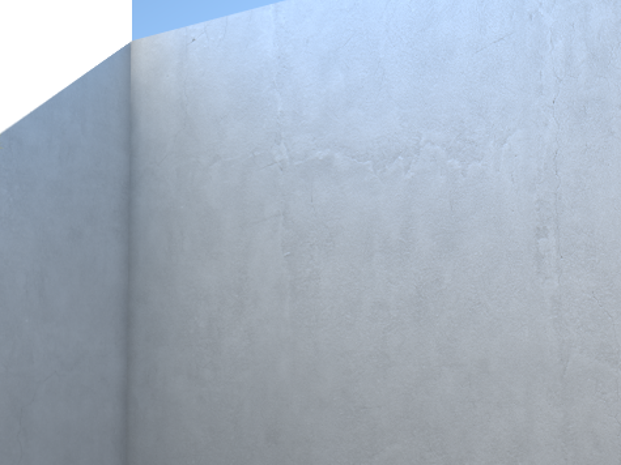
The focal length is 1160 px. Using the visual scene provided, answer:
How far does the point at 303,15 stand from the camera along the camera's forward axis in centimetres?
567

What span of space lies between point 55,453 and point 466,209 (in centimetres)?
239

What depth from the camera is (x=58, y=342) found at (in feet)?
19.2

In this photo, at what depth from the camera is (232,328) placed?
18.8ft

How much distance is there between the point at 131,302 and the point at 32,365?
2.26 ft

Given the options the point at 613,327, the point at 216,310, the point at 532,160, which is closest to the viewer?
the point at 613,327

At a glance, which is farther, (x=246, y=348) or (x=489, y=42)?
(x=246, y=348)

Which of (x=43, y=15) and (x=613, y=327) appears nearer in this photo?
(x=613, y=327)

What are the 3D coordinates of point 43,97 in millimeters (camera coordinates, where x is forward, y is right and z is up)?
(5941, -1314, 668)

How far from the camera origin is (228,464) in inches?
222

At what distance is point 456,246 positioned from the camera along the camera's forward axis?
16.3 ft

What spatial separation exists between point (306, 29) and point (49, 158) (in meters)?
1.44

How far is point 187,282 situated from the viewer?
5.97 metres

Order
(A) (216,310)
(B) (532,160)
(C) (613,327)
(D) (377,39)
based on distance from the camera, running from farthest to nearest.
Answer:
(A) (216,310)
(D) (377,39)
(B) (532,160)
(C) (613,327)

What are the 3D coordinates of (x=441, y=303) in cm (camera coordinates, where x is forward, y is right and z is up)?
(498, 57, -31)

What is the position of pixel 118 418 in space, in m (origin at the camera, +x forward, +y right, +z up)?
(6.10, -0.99, -0.97)

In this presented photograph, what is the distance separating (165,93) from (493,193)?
2.11m

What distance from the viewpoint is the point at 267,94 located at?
5.77 m

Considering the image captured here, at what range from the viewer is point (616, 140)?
4.55m

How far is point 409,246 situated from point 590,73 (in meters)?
1.10

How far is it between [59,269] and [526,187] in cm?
245

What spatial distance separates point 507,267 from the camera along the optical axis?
4.79m

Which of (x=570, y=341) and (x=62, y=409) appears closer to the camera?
(x=570, y=341)
